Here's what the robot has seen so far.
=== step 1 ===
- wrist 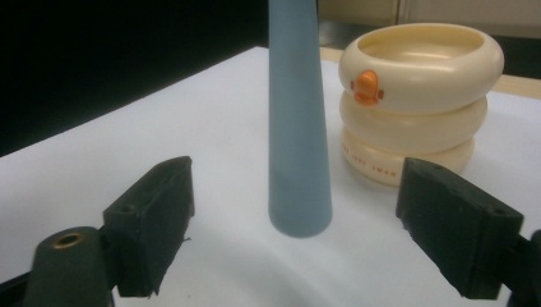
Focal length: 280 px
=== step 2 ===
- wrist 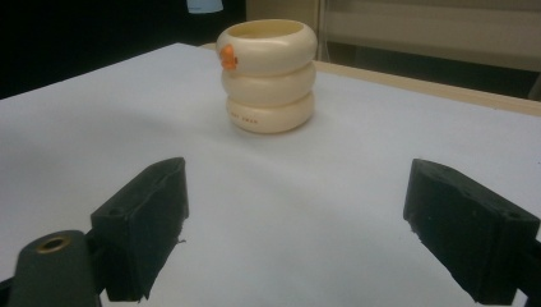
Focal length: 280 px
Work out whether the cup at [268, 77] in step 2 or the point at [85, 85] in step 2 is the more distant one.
the point at [85, 85] in step 2
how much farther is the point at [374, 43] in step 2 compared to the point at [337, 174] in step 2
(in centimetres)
approximately 131.7 centimetres
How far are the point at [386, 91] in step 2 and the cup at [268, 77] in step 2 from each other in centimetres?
approximately 19.4 centimetres
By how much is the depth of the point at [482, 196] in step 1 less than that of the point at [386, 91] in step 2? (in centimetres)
30.5 centimetres
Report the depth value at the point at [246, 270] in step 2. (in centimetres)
approximately 18.1 centimetres
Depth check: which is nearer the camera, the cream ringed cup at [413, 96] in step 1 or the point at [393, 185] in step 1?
the cream ringed cup at [413, 96] in step 1
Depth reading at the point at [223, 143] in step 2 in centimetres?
approximately 29.5 centimetres
